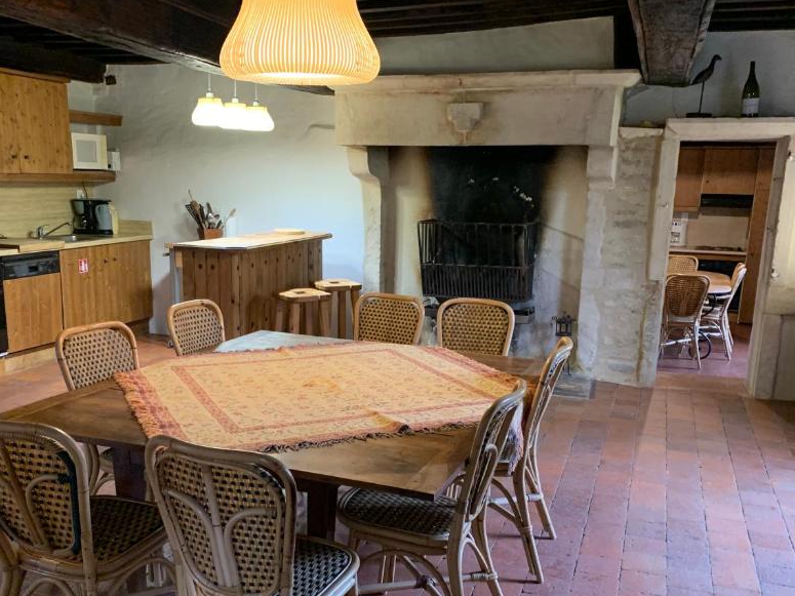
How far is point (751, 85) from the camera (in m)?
4.99
